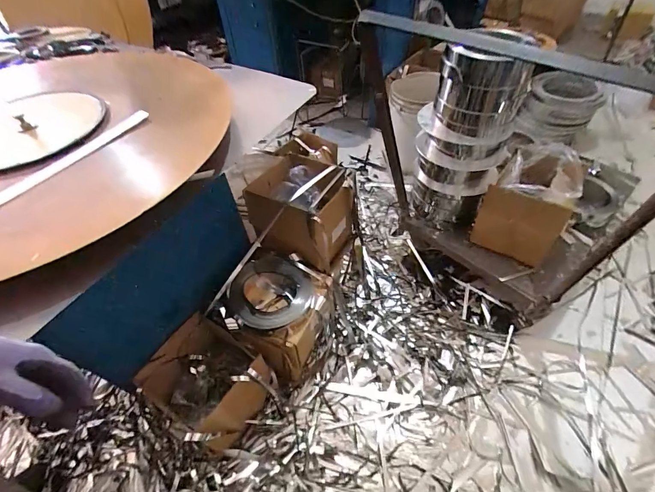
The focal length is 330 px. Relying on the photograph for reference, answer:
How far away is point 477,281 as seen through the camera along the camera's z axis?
51.97 inches

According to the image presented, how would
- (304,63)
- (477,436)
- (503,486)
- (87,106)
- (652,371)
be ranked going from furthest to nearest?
1. (304,63)
2. (652,371)
3. (477,436)
4. (503,486)
5. (87,106)

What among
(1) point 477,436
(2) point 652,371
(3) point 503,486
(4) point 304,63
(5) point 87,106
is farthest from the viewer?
(4) point 304,63

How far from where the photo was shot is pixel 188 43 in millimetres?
1951

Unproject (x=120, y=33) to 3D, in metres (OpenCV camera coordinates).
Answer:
(-1.213, -1.243, 1.942)

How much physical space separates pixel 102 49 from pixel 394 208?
123.3 centimetres

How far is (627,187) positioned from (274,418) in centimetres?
160.6

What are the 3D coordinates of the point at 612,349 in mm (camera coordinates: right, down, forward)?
(982, 354, 1143)

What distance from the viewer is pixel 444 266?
1.391 m

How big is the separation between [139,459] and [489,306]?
1271 millimetres

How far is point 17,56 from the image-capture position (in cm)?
98.3

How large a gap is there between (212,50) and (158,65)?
109.5cm

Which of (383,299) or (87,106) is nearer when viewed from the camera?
(87,106)

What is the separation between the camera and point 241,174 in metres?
1.362

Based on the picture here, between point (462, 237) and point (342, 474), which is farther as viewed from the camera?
point (462, 237)

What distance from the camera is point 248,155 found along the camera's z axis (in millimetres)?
1250

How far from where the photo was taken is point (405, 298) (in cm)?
128.0

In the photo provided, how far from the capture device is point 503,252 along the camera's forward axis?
4.060 feet

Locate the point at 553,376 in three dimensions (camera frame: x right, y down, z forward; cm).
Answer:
(74.3, 43.0, 109.1)

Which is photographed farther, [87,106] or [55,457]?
[55,457]

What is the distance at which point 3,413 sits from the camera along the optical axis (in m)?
1.062

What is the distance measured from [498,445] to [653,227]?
1248mm

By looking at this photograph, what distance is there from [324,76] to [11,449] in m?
1.990
